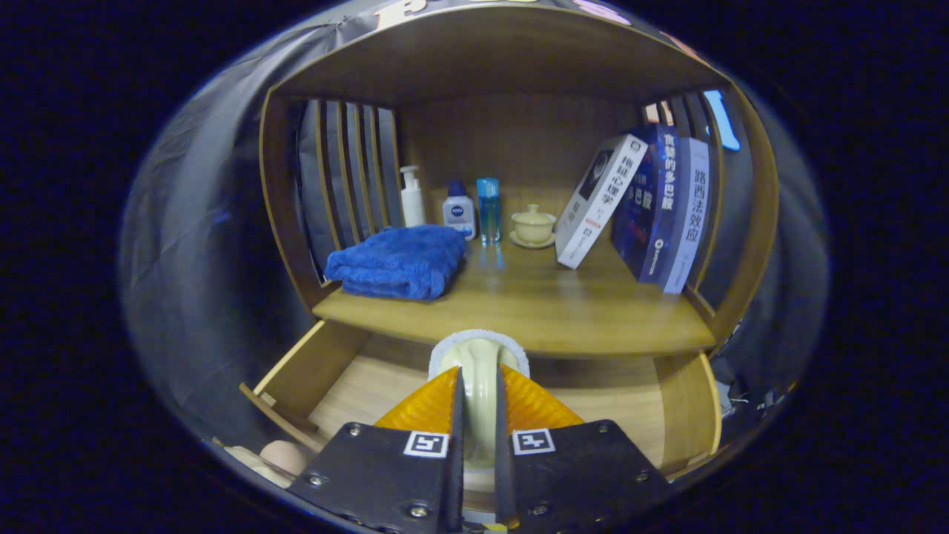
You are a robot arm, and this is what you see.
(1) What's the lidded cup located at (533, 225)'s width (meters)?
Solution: 0.074 meters
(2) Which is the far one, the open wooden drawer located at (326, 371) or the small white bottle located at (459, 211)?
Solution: The small white bottle
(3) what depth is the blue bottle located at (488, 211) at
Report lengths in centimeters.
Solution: 41.7 centimeters
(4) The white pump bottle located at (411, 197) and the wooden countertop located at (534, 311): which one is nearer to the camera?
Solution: The wooden countertop
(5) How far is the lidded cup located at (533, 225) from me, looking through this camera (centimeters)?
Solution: 39.2 centimeters
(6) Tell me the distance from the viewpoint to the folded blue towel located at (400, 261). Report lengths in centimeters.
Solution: 27.7 centimeters
